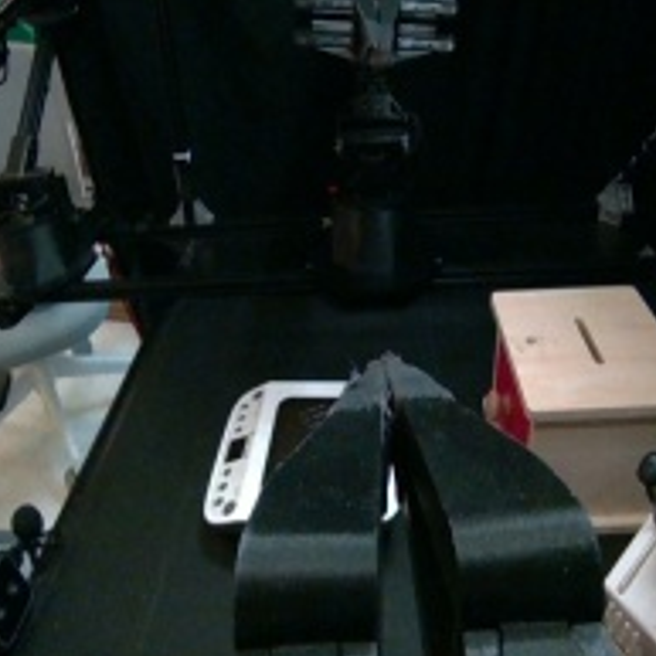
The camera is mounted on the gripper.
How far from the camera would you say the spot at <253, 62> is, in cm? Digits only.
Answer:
93.8
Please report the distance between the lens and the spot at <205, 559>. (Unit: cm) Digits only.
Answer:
50.0
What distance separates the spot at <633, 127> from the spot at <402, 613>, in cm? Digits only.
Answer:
84.4
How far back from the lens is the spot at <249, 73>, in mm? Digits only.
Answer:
945
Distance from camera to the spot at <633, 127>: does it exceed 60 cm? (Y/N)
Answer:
Y
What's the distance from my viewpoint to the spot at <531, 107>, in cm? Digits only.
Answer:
94.7
